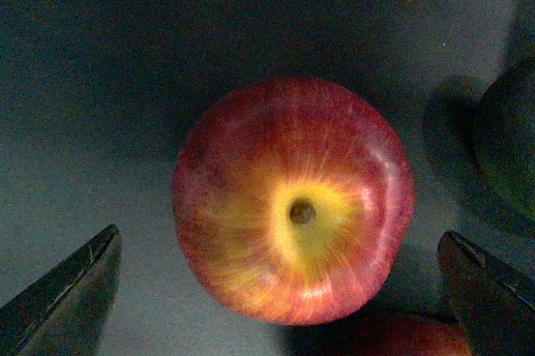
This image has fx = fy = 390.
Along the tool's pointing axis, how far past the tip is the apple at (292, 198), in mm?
5 millimetres
